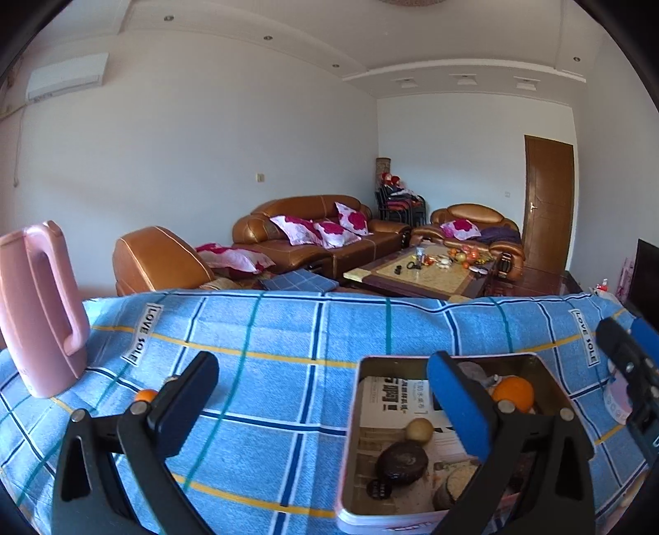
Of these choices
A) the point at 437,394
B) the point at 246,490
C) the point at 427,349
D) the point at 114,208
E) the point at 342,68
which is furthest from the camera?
the point at 342,68

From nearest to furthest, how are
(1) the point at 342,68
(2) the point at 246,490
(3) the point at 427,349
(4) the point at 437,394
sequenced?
1. (4) the point at 437,394
2. (2) the point at 246,490
3. (3) the point at 427,349
4. (1) the point at 342,68

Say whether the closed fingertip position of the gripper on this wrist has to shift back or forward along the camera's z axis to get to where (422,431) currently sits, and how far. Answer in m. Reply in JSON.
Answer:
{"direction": "forward", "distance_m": 0.040}

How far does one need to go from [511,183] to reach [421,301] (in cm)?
409.0

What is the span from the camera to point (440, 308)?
0.294 m

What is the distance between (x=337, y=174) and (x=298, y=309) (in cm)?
349.2

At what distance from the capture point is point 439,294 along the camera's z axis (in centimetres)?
121.0

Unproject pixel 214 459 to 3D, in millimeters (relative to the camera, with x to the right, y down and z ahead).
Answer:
(-89, 147, 156)

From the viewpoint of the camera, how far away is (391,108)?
3.653 m

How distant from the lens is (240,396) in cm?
22.7

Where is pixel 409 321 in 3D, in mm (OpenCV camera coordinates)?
(99, 45, 271)

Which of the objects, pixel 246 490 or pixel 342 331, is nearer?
pixel 246 490

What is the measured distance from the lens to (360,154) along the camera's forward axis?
146.05 inches

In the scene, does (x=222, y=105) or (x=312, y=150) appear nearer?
(x=222, y=105)

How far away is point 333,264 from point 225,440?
199.5cm

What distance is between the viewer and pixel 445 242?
9.230ft

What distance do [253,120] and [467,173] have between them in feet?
10.530

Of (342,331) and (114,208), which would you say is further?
(114,208)

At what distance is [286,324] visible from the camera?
284 mm

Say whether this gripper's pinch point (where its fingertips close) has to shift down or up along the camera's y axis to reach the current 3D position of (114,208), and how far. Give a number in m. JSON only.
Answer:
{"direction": "up", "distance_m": 0.626}

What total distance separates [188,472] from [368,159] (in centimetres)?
445.9

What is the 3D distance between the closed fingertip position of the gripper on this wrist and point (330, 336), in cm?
14.4

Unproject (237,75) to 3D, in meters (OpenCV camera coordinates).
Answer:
(-0.906, -2.207, 1.905)

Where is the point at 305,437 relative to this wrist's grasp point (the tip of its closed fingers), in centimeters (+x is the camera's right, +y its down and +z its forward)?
(-1.4, 9.8, 5.5)

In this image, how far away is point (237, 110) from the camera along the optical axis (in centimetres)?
207.0

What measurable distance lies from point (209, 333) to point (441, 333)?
0.271 metres

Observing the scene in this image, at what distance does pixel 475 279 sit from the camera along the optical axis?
4.619ft
